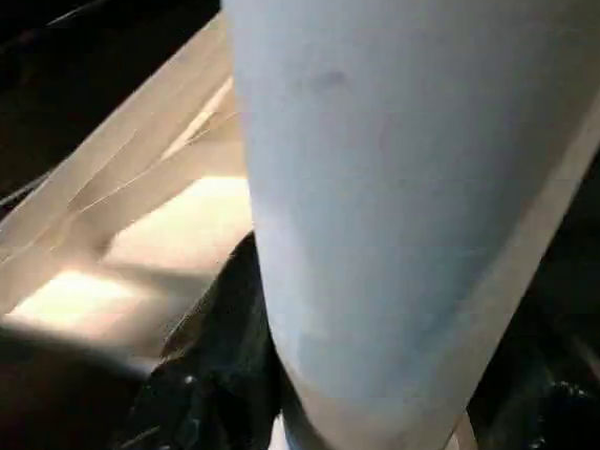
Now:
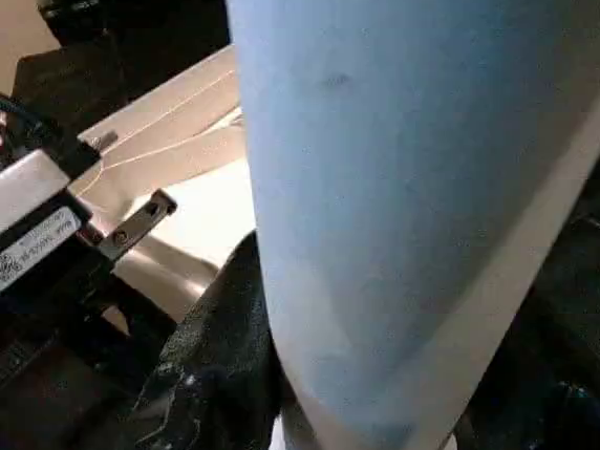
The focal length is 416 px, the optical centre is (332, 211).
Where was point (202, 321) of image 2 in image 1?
on the gripper
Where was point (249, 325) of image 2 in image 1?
on the gripper
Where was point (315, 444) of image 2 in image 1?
on the gripper
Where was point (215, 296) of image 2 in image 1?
on the gripper
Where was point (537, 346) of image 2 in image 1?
on the gripper
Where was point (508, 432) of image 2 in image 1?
on the gripper
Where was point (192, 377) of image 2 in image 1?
on the gripper
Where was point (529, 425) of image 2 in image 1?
on the gripper
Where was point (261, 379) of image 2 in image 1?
on the gripper
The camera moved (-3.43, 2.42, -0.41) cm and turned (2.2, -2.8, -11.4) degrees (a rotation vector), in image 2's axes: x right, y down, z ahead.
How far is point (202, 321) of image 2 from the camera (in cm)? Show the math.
In image 1: it moves with the camera, so can't triangulate
Depth ≈ 6.7 cm
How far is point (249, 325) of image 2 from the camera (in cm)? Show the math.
In image 1: it moves with the camera, so can't triangulate
Depth ≈ 6.8 cm
